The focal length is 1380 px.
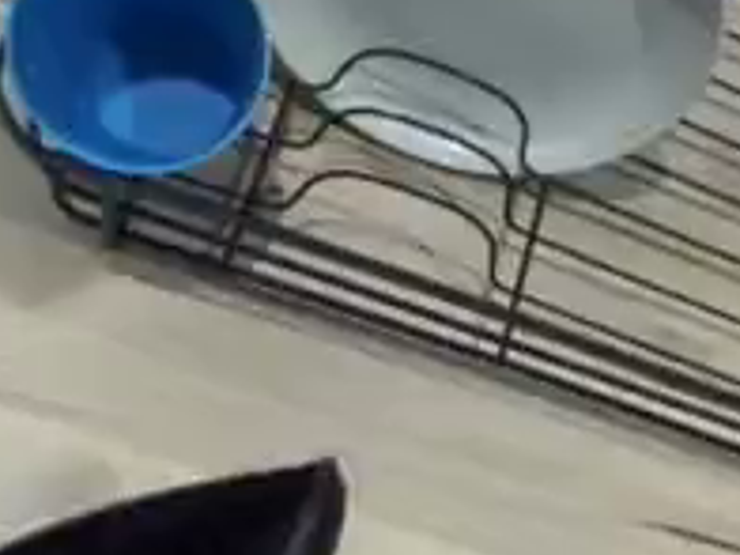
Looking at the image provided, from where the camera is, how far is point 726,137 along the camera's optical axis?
61.4 cm

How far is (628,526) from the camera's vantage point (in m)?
0.542

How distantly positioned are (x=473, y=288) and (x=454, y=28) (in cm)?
10.3

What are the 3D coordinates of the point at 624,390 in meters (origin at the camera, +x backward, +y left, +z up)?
(-0.560, -0.105, -0.046)

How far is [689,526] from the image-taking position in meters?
0.547

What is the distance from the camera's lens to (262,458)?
52.1cm

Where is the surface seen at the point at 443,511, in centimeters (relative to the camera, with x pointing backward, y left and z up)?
(-52.8, -2.8, -9.0)

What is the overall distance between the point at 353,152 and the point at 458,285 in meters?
0.068

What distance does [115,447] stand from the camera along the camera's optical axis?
1.682 feet

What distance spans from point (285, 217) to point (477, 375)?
9.7cm

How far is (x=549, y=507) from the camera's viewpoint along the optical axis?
1.764ft

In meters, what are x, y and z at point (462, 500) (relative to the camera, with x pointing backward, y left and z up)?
(-0.532, -0.036, -0.086)

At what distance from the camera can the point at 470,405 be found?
0.545 meters

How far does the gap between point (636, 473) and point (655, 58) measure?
16.6cm

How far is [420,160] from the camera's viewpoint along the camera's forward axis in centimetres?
57.3

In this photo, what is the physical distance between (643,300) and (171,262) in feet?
0.626

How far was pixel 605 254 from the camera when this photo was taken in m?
0.581
